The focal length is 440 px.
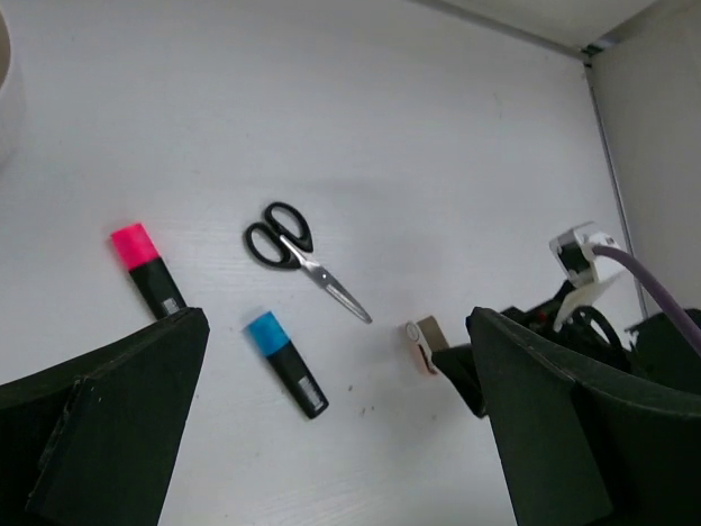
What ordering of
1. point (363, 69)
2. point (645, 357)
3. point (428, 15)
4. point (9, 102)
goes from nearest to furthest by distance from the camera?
point (645, 357), point (9, 102), point (363, 69), point (428, 15)

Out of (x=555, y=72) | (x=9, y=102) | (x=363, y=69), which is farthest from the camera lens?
(x=555, y=72)

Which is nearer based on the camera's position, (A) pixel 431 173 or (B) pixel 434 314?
(B) pixel 434 314

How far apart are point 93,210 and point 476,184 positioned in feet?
1.46

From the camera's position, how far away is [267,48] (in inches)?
18.45

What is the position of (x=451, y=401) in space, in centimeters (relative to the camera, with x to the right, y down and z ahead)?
(11.3, 15.6, 48.9)

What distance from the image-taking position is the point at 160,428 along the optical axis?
115mm

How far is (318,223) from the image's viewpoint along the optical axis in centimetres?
45.4

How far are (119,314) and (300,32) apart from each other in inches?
14.07

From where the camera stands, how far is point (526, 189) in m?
0.64

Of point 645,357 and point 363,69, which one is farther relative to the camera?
point 363,69

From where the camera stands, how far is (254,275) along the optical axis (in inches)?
16.11

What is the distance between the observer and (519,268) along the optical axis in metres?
0.59

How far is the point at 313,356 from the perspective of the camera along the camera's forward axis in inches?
16.57

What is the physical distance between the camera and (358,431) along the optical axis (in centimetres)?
42.8

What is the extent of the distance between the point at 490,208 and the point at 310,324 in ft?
1.01

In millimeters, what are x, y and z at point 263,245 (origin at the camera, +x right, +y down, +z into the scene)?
(-83, -16, 419)

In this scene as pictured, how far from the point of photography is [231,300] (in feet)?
1.29

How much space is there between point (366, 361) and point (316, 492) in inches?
5.11

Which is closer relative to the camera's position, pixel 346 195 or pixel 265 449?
pixel 265 449

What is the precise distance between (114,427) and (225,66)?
422 millimetres

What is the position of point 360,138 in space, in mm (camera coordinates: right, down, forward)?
(11, -141, 503)

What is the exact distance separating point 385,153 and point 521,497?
452mm
